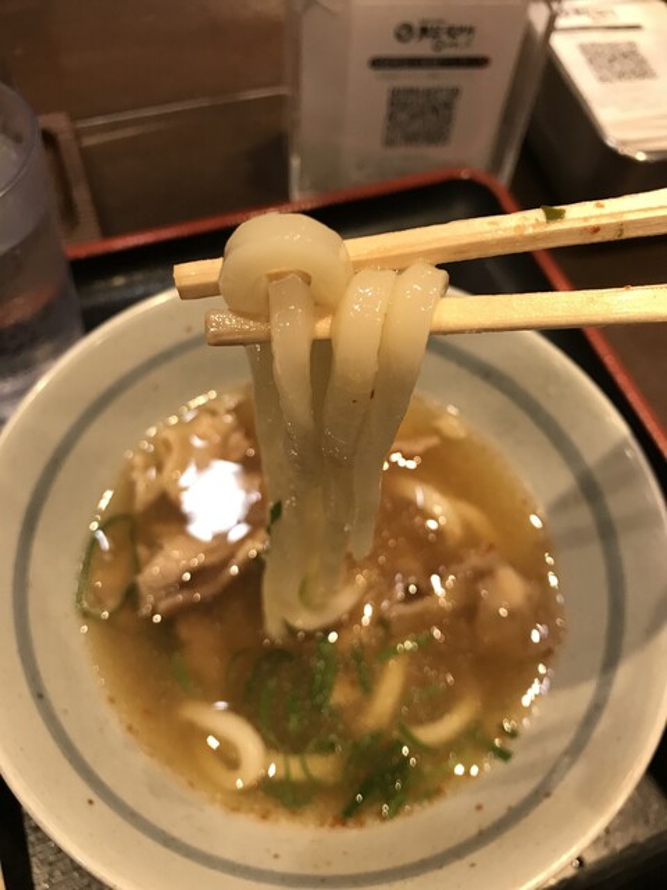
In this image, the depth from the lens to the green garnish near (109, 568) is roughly 34.8cm.
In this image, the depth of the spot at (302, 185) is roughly 41.4cm.
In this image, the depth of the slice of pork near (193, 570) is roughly 35.2cm.
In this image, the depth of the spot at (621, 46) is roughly 41.1cm.
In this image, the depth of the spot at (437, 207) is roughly 40.5cm.
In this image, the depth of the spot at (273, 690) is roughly 33.6cm.
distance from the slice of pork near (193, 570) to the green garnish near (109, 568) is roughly 2.3cm
